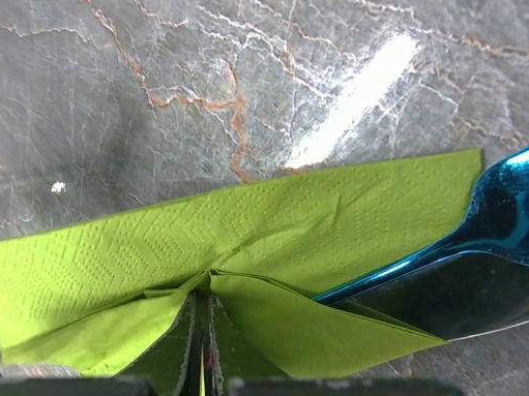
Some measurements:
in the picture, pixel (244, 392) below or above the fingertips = Below
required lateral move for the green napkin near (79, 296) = Left
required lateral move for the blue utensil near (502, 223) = Right
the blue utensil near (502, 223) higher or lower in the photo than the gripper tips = Higher
